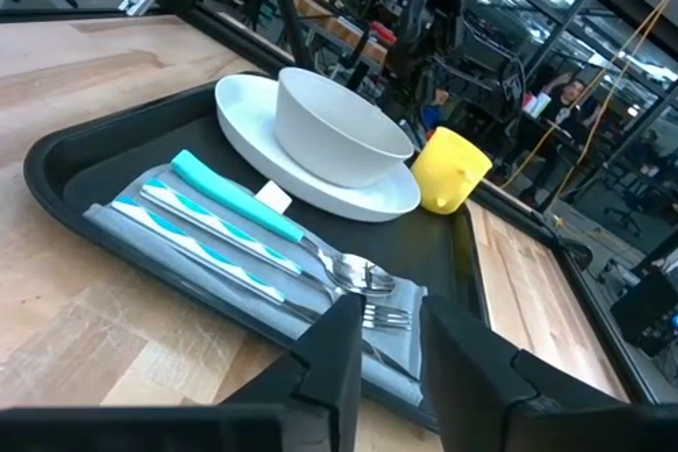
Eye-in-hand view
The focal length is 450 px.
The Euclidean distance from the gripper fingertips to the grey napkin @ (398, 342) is 0.221 meters.
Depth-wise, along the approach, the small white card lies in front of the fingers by 0.268 meters.
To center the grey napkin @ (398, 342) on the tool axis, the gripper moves 0.018 meters right and 0.124 meters down.
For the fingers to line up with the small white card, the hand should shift 0.084 meters left.
